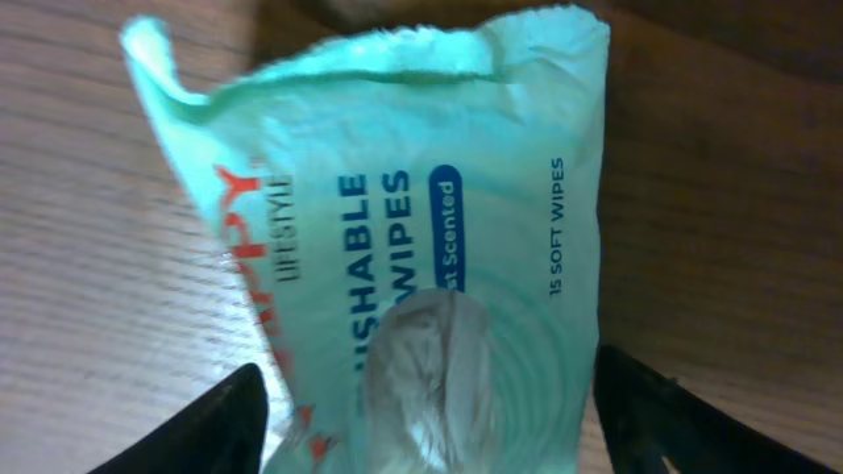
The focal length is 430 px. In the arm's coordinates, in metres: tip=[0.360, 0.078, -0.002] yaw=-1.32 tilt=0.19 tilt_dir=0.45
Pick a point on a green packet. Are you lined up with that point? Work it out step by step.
Green packet: at (385, 163)
Spot straight below the gripper: (416, 391)
Offset right in the image ≈ -0.005 m
Offset up in the image ≈ 0.051 m
Image right, in the arm's axes = (cos(yaw), sin(yaw)) = (cos(-1.32), sin(-1.32)) = (0.248, -0.969)
Image up, in the arm's axes = (-sin(yaw), cos(yaw)) = (0.969, 0.248)
Move = offset right × image right + offset up × image up = -0.005 × (0.248, -0.969) + 0.051 × (0.969, 0.248) = (0.048, 0.017) m
New position = tip + move = (0.360, 0.078) + (0.048, 0.017) = (0.408, 0.095) m
Distance to move = √(0.048² + 0.017²) = 0.051 m
Lined up (within 0.02 m)? 0.051 ≥ 0.02, so no
